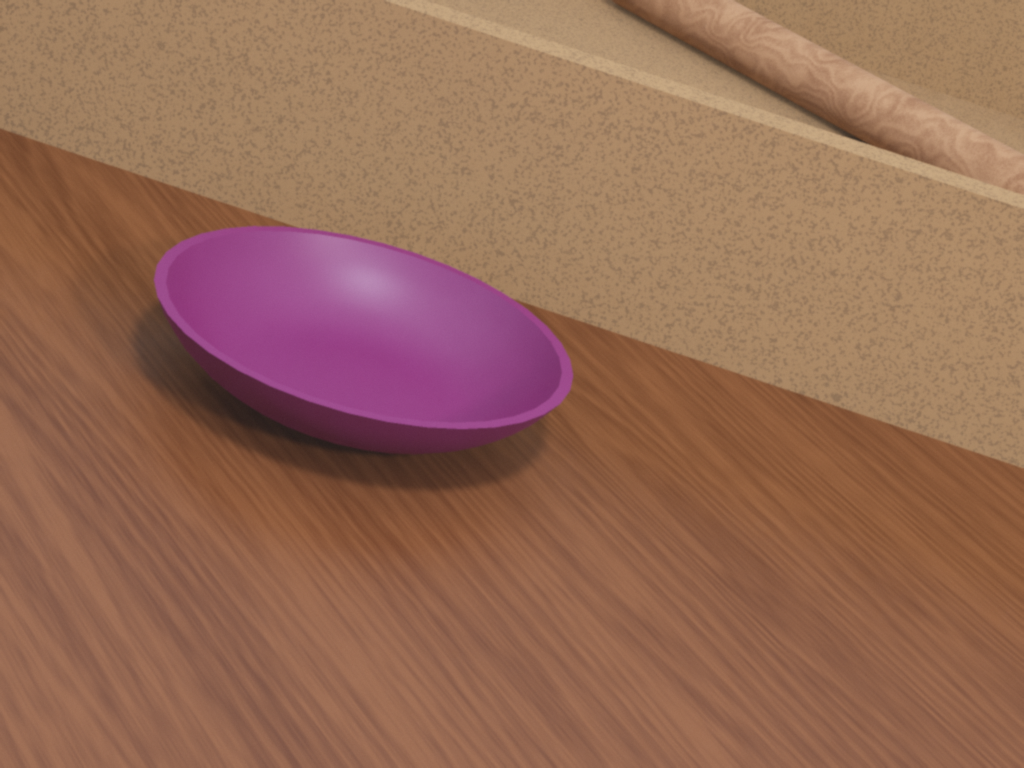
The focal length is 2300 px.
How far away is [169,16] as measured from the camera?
67.1cm

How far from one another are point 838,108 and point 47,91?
1.171ft

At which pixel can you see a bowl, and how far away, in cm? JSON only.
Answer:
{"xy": [360, 339], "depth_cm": 61.9}

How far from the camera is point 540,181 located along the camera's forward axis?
0.67 m

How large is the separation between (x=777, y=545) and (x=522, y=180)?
0.15 meters

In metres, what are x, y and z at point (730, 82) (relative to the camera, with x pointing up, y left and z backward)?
(0.125, -0.090, -0.950)

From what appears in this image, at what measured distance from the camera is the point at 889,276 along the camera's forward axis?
663 millimetres

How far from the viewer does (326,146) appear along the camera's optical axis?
0.68 m

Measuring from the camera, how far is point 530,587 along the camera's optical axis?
0.53 meters

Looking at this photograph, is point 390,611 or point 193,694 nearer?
point 193,694

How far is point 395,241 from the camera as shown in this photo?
0.69 meters

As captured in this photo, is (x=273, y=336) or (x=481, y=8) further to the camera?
(x=481, y=8)

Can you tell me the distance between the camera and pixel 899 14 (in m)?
1.02

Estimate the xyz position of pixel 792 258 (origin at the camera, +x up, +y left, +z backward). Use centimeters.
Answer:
(3.6, -8.1, -66.6)

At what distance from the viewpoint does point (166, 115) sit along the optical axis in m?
0.68

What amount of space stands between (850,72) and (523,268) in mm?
289

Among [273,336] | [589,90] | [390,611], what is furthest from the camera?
[589,90]

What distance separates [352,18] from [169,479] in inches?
7.29
